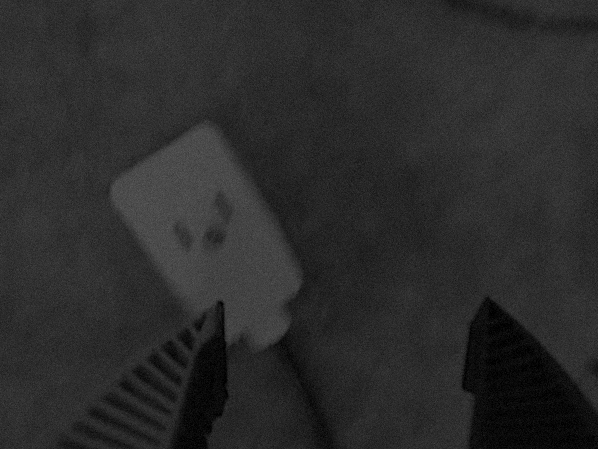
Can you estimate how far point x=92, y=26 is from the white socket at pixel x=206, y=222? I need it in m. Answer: Straight-line distance, the white socket at pixel x=206, y=222 to point x=92, y=26: 0.063 m.
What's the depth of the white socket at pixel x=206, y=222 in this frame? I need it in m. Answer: The camera depth at the white socket at pixel x=206, y=222 is 0.157 m.
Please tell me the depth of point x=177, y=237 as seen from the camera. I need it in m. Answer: Point x=177, y=237 is at a depth of 0.155 m.
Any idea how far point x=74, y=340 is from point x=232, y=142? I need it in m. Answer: A straight line from point x=74, y=340 to point x=232, y=142 would be 0.068 m long.
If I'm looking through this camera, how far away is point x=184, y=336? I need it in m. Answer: Point x=184, y=336 is at a depth of 0.111 m.
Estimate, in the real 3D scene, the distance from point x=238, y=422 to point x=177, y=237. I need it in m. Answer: The actual distance between point x=238, y=422 and point x=177, y=237 is close to 0.058 m.
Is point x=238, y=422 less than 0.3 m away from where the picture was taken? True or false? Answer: true
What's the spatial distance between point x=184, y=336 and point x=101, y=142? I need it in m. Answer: The vector from point x=184, y=336 to point x=101, y=142 has a length of 0.079 m.
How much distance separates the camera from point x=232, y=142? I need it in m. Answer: Seen from the camera, point x=232, y=142 lies at a depth of 0.177 m.
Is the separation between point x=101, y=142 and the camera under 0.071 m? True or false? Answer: false
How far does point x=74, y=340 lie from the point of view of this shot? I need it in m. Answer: From the lens, point x=74, y=340 is about 0.166 m away.
